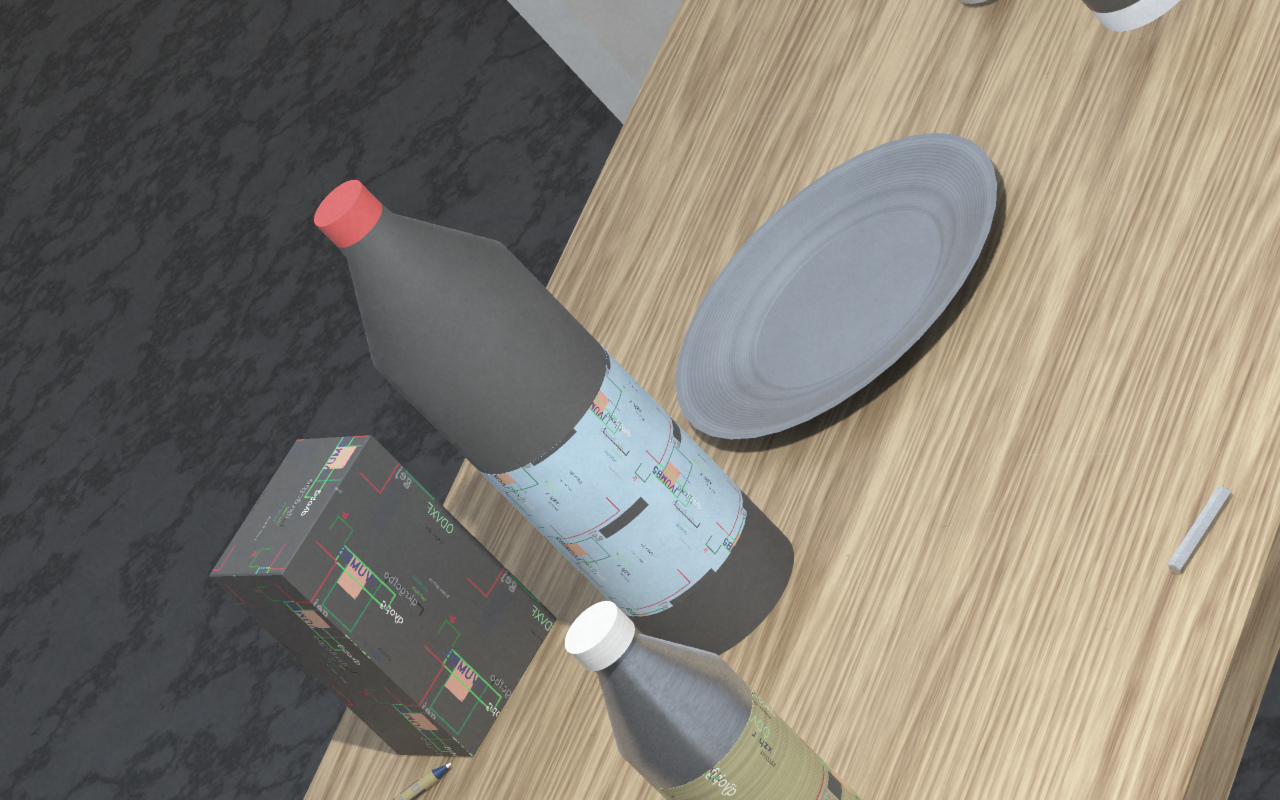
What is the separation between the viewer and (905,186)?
274.4 cm

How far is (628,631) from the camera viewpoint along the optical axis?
2267 mm

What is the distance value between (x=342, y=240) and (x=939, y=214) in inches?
15.69

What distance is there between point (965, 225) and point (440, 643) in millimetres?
354

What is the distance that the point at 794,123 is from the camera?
9.494 feet

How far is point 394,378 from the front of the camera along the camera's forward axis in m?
2.477

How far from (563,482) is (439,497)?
7.530 ft

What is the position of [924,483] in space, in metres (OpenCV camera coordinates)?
(0.144, 0.042, 2.550)

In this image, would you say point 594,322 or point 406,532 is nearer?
point 406,532

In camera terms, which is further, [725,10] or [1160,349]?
[725,10]

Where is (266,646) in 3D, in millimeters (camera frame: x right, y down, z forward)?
(-356, 235, 4815)

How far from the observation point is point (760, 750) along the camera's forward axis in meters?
2.290

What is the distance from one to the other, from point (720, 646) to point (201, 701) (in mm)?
2315

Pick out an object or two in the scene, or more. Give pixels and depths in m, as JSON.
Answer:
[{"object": "bottle", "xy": [559, 426], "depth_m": 2.486}]

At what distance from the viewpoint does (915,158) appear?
274.8cm

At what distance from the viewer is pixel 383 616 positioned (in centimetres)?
262.3

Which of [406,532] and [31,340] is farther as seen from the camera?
[31,340]

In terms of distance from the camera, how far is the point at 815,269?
2.758 metres
